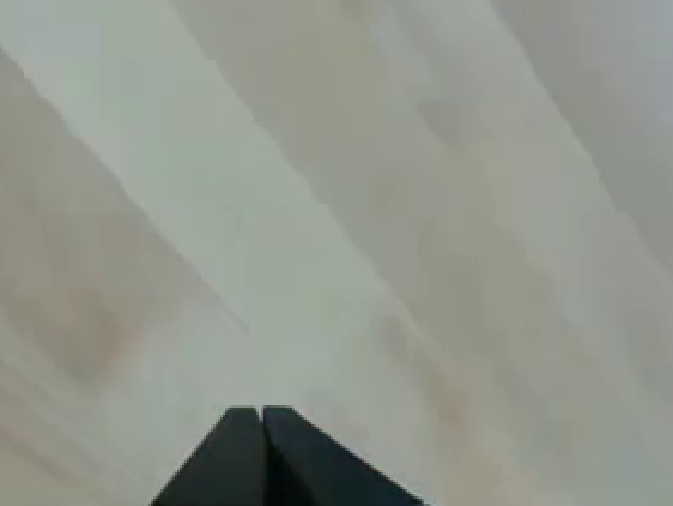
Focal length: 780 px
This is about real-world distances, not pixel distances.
* **straight-line distance point (164, 116) to point (25, 442):** 4 inches
* **farther from viewpoint point (461, 420) vs point (80, 425):** Point (461, 420)
* **proximity winner point (25, 442) vs point (247, 452):** Point (247, 452)
* **measured depth of point (164, 116):** 9 inches
* **depth at point (439, 255):** 11 inches
* **point (669, 166) distance from lens:** 13 inches
* **line length point (80, 425) to point (669, 166):** 10 inches
